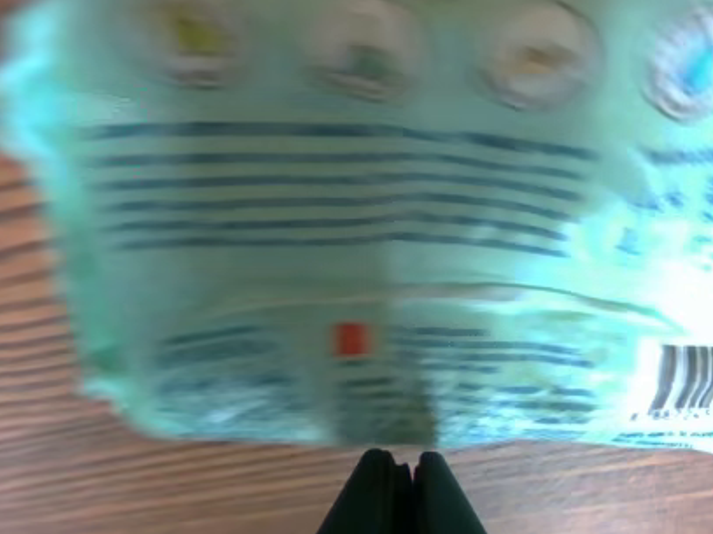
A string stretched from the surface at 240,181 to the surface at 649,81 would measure 0.054 metres.
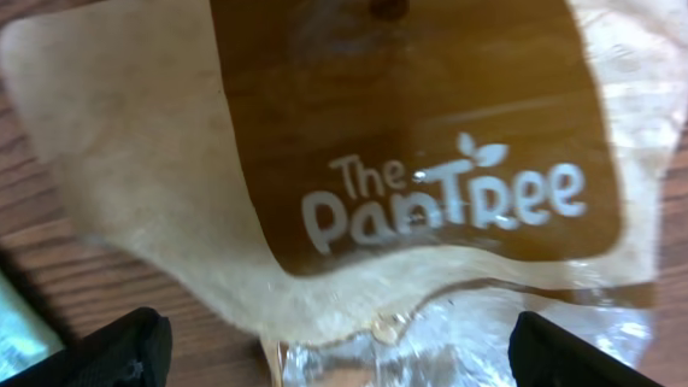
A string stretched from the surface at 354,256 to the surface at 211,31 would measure 0.080 metres.
